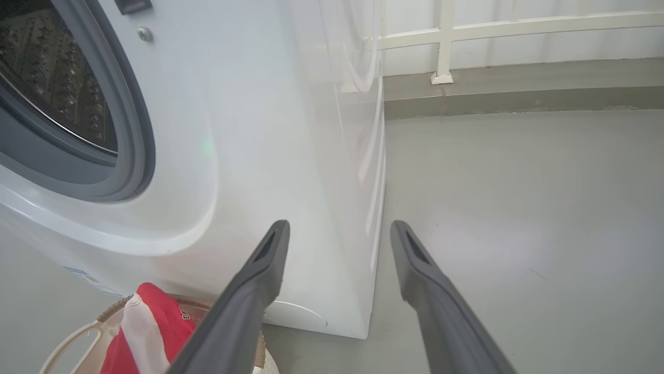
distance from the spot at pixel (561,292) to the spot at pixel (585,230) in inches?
7.2 inches
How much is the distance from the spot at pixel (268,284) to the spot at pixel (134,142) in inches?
9.0 inches
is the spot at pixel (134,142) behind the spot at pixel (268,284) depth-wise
Yes
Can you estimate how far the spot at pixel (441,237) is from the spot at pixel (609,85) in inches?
33.3 inches
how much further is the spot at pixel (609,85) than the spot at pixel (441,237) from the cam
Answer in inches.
8.1 inches
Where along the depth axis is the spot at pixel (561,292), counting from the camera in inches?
17.3 inches
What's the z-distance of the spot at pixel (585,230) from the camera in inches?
20.4 inches
